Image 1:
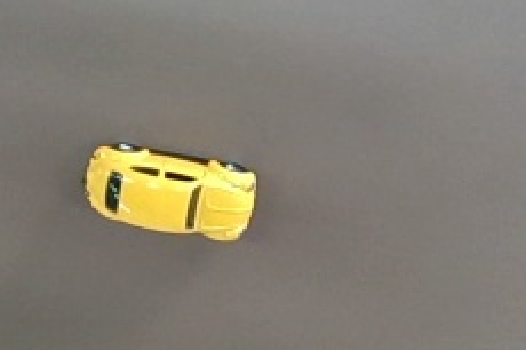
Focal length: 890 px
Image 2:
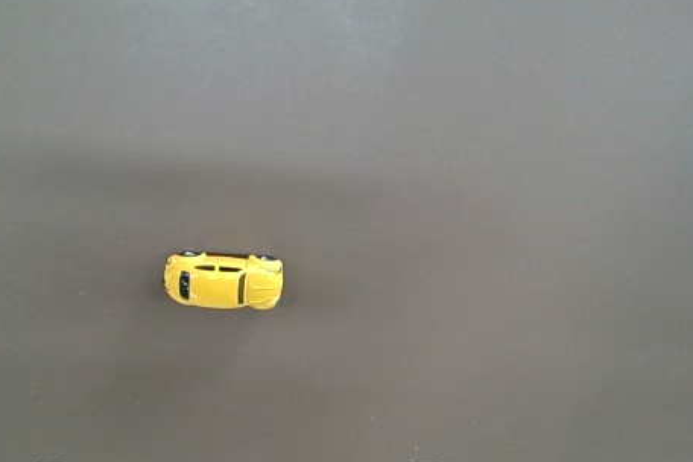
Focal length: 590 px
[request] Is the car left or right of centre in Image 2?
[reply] Left.
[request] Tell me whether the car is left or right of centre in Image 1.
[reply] Left.
